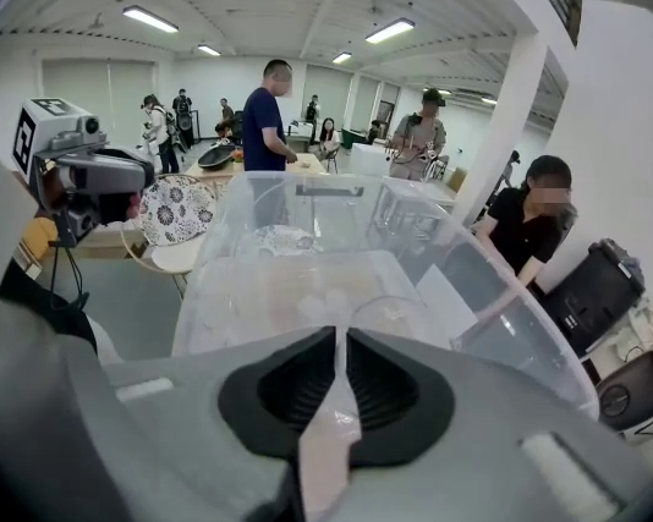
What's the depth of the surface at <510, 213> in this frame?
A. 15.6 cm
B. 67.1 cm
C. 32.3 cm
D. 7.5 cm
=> B.
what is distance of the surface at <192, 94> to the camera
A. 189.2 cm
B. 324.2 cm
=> B.
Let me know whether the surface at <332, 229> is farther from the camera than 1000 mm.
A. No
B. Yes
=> A.
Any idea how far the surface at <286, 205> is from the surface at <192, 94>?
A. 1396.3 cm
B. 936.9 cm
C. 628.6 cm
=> C.
